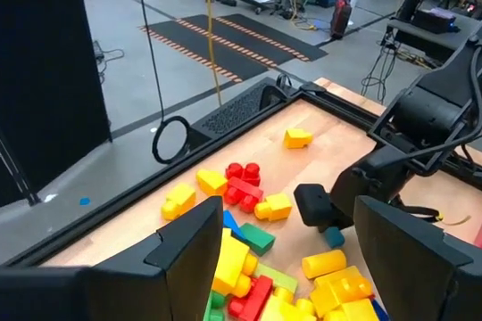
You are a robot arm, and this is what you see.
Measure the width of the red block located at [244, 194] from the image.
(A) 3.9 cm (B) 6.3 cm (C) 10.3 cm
(A) 3.9 cm
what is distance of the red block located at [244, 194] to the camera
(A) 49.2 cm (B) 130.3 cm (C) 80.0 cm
(A) 49.2 cm
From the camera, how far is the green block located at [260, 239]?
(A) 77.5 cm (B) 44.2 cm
(B) 44.2 cm
